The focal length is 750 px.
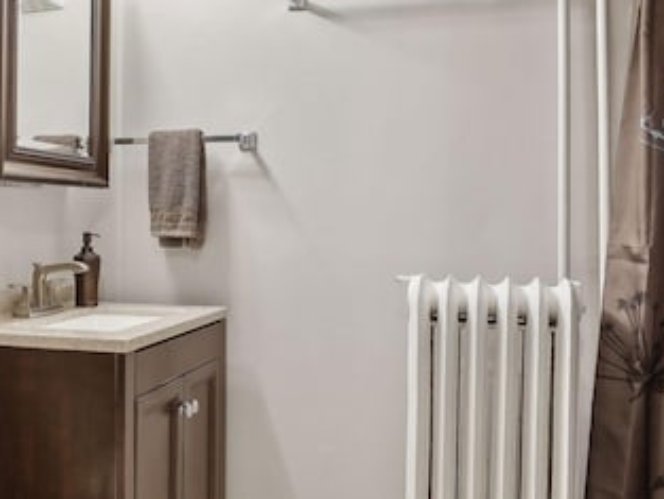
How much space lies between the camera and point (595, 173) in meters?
2.23

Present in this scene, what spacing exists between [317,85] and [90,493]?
1.35 metres

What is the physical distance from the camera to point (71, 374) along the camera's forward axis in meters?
1.62

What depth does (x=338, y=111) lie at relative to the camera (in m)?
2.32

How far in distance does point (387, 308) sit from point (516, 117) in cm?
67

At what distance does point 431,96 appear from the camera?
2285 mm

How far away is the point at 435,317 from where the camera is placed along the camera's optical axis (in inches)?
76.7

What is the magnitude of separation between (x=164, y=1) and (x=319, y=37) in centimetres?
54

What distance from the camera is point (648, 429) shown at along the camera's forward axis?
1755mm

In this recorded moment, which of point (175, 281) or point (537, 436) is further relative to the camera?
point (175, 281)

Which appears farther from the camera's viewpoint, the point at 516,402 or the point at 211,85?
the point at 211,85

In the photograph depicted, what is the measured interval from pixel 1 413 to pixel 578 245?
1.60 metres

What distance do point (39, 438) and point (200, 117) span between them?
1164 mm

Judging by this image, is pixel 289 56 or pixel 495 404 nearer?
pixel 495 404

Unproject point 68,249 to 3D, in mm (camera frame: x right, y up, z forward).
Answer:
(-858, -1, 2355)

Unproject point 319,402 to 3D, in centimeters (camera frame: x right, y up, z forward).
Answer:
(-5, -47, 236)

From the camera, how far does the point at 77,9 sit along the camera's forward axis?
7.08ft

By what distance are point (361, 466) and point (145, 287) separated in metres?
0.88

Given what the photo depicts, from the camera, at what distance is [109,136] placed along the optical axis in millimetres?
2305

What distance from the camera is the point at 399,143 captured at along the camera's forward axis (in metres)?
2.30

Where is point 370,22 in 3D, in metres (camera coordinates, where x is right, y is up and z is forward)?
(0.11, 0.69, 2.30)
